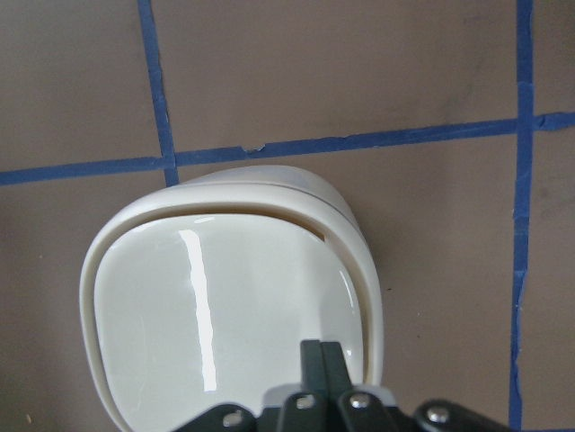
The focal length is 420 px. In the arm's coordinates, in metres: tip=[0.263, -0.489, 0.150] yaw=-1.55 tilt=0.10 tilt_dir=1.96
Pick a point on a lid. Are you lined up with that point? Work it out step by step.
Lid: pixel (225, 315)
Going straight down, the gripper lands at: (324, 266)
Gap right in the image ≈ -0.038 m
Gap up in the image ≈ 0.019 m (as if seen from straight overhead; perspective puts the point's pixel below the landing spot)
Image right, in the arm's axes = (cos(yaw), sin(yaw)) = (cos(-1.55), sin(-1.55)) = (0.021, -1.000)
Image up, in the arm's axes = (-sin(yaw), cos(yaw)) = (1.000, 0.021)
Move = gap right * image right + gap up * image up = -0.038 * (0.021, -1.000) + 0.019 * (1.000, 0.021) = (0.018, 0.038) m
New position = tip + move = (0.263, -0.489) + (0.018, 0.038) = (0.281, -0.451) m
Distance to move = sqrt(0.018^2 + 0.038^2) = 0.042 m
Lined up (within 0.02 m)? 0.042 >= 0.02, so no
